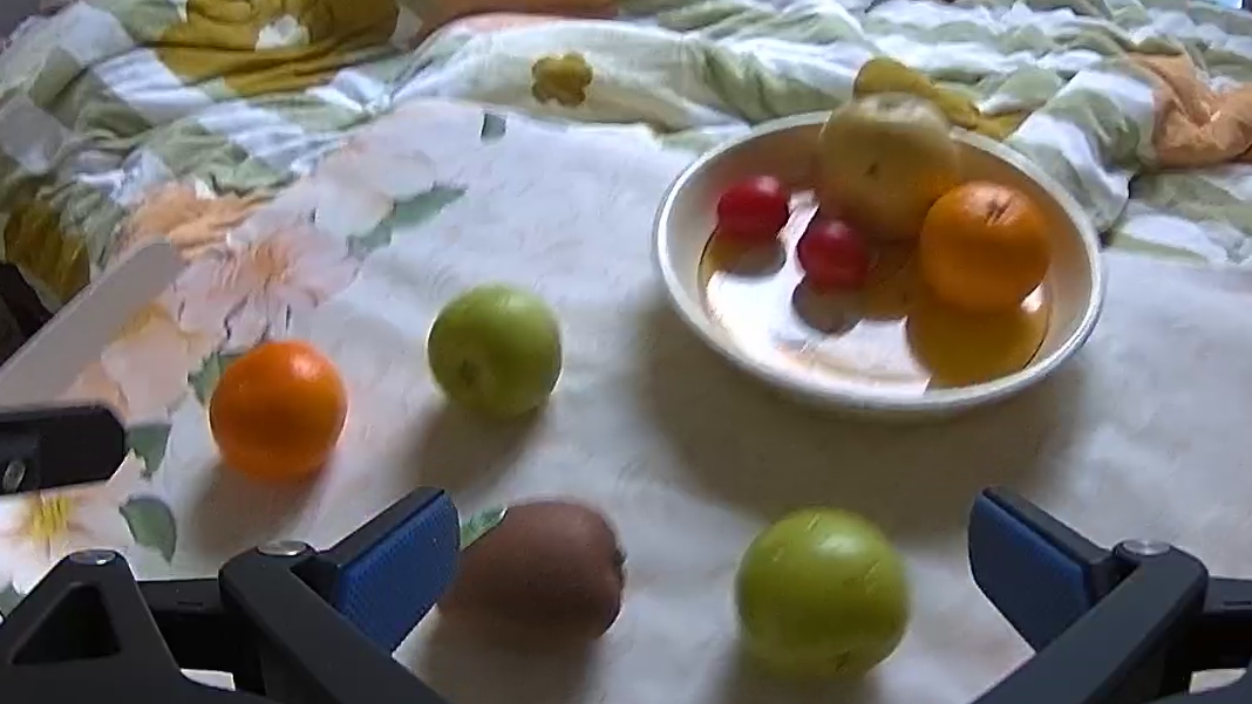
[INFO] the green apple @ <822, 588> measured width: 5.1 centimeters
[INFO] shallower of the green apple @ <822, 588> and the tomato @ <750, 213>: the green apple
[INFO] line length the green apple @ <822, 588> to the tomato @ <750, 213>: 20.2 centimeters
